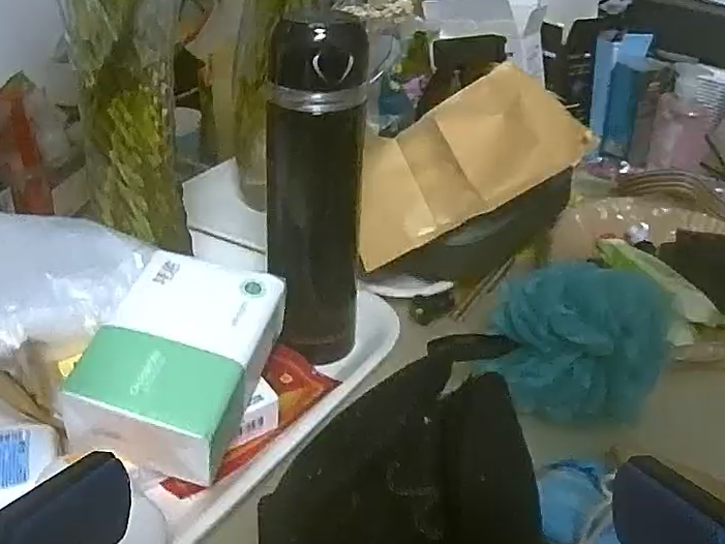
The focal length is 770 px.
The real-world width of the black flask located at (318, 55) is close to 6cm.
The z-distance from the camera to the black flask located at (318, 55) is 44cm.
